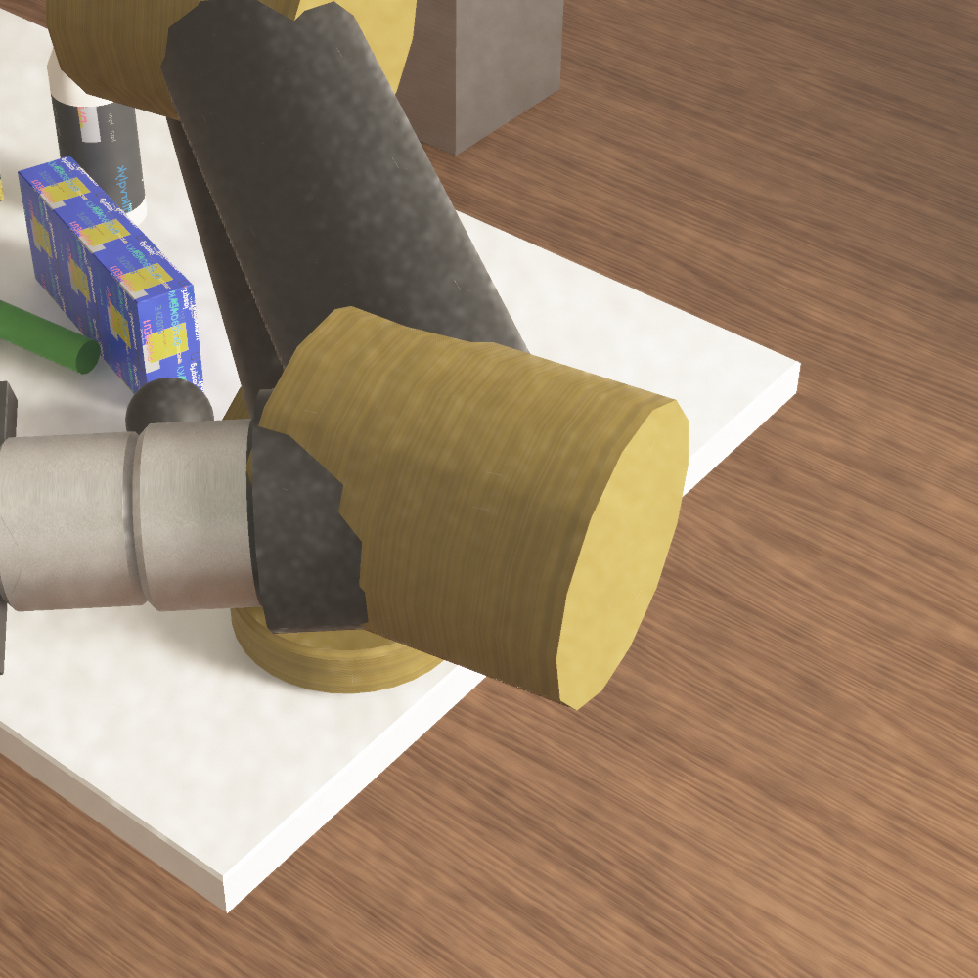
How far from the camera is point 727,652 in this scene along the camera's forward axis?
2.19m

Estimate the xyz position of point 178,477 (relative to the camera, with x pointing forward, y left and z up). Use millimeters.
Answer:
(631, 102, 4)

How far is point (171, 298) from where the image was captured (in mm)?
1240

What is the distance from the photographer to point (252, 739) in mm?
1070

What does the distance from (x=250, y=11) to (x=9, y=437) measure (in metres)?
0.21

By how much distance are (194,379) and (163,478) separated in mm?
669

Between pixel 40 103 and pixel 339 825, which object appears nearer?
pixel 40 103

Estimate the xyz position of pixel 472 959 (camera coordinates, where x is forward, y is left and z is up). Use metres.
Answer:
(1.866, 0.016, -0.457)

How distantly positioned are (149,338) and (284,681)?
10.86 inches

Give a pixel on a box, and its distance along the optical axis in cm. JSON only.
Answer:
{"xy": [110, 277], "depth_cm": 125.5}

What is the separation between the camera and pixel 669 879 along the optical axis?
6.374 ft

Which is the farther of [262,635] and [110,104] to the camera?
[110,104]

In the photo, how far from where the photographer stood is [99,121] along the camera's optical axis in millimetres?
1389

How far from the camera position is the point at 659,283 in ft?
9.00

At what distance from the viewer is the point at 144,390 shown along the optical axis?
1.22 metres

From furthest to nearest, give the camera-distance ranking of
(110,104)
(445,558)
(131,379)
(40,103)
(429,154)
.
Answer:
(429,154) → (40,103) → (110,104) → (131,379) → (445,558)

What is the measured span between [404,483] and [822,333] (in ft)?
6.93

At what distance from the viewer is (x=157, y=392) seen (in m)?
1.22
